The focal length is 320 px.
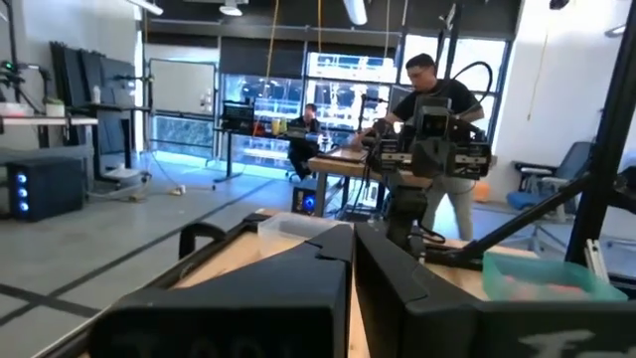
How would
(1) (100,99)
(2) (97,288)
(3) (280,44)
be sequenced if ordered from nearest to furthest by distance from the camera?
(2) (97,288), (1) (100,99), (3) (280,44)

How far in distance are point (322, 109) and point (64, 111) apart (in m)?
3.039

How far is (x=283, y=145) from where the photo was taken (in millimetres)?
4817

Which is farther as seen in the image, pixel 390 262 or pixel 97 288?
pixel 97 288

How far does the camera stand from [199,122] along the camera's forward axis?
16.478 feet

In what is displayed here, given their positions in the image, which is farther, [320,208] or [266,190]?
[266,190]

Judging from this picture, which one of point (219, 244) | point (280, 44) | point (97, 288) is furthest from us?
point (280, 44)

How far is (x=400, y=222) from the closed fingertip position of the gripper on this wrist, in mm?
633

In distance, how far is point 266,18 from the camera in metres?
4.665

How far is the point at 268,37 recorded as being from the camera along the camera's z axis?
4695mm

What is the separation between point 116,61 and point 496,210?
17.391 feet

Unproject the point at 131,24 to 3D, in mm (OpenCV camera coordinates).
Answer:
(-2737, -2275, 4599)

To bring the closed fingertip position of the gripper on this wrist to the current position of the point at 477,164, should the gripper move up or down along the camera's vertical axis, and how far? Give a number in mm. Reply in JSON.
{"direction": "up", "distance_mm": 48}

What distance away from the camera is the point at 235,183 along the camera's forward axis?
182.51 inches

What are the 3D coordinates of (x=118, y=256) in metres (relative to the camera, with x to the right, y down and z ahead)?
(-1.482, 0.541, 2.336)

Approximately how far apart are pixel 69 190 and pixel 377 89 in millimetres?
3803

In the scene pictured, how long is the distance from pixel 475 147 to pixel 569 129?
4861 millimetres

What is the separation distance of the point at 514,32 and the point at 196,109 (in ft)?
15.496

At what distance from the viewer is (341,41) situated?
4.574 m

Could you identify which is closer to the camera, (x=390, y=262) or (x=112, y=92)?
(x=390, y=262)

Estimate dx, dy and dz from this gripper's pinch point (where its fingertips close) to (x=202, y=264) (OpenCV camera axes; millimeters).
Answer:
(-234, 135, 495)

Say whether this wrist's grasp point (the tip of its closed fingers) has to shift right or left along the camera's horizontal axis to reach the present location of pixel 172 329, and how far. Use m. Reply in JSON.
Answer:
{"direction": "left", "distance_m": 0.027}

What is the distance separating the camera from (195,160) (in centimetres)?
513.4

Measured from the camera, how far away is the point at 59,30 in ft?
12.291

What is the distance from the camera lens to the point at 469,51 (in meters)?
4.534

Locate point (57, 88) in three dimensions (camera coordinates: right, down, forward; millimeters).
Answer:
(-3101, -1104, 3738)

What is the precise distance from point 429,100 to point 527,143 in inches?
183.83
